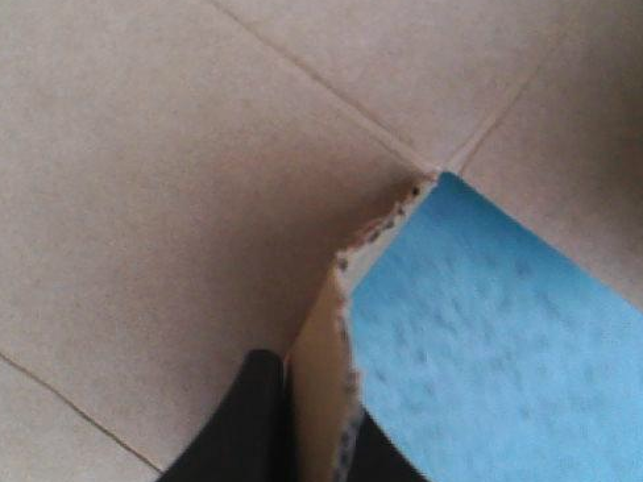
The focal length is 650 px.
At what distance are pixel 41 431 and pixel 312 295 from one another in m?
0.079

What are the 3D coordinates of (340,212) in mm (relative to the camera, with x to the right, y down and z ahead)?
(5, -7, 167)

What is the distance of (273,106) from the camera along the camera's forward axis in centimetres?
16.0

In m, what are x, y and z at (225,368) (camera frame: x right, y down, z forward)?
(-0.025, 0.034, 0.171)

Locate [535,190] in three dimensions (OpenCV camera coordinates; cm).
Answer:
(5.6, -1.3, 17.4)

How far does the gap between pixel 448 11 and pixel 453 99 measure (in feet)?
0.070

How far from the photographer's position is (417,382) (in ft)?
0.587

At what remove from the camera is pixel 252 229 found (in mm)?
165

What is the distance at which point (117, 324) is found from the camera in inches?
6.47

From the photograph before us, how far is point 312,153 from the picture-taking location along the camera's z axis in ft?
0.536

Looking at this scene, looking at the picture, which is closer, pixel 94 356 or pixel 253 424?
pixel 253 424

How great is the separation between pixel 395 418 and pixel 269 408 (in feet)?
0.304

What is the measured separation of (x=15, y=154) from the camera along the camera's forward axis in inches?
6.01

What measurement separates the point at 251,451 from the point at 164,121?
0.316ft

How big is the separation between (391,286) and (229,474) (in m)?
0.100

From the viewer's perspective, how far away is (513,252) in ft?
0.576

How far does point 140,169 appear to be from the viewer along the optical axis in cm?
15.8

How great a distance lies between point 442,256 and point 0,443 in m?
0.124

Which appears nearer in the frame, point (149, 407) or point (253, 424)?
point (253, 424)

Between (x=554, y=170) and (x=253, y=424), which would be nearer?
(x=253, y=424)

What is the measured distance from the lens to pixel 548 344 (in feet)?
0.597
